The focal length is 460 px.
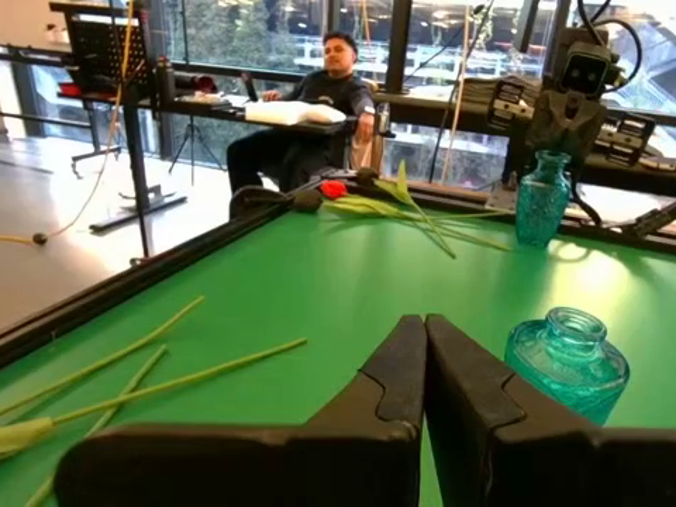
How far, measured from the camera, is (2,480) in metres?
0.275

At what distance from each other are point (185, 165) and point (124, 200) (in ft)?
2.706

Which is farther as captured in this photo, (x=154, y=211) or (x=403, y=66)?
(x=154, y=211)

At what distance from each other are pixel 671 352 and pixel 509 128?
0.300 metres

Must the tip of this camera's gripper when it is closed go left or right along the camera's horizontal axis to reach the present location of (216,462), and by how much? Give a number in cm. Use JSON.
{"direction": "left", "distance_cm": 2.9}

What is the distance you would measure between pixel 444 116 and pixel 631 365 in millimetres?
818

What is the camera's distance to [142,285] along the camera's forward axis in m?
0.478

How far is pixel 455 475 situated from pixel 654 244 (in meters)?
0.729

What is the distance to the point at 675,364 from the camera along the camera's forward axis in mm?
392

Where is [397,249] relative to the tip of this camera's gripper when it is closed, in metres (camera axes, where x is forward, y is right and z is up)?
(0.494, 0.061, 0.025)

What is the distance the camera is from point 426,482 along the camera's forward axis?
0.907 feet

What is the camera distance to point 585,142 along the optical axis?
1.553 feet

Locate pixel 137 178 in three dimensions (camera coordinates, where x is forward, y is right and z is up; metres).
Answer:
(2.900, -1.216, 0.460)

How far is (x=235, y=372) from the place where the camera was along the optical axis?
36.7 centimetres

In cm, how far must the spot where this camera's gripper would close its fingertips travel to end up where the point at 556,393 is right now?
18.2

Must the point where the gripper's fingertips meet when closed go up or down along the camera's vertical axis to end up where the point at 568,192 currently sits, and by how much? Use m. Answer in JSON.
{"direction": "up", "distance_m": 0.107}

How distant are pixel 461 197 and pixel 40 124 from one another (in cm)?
482.6

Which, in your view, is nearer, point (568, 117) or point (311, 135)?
point (568, 117)

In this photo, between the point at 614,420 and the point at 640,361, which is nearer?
the point at 614,420

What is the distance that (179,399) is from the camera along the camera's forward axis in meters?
0.339

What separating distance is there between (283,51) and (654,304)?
11.170 ft

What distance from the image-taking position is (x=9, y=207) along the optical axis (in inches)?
124.56

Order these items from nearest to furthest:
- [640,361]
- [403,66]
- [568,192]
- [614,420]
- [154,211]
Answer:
[614,420] < [640,361] < [568,192] < [403,66] < [154,211]

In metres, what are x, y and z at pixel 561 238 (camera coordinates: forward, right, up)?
(0.671, 0.343, 0.023)

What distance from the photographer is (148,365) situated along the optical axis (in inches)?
14.48

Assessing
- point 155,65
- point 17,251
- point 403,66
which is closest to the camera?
point 403,66

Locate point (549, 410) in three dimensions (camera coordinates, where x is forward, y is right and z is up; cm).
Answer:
(6.0, 2.9, -2.2)
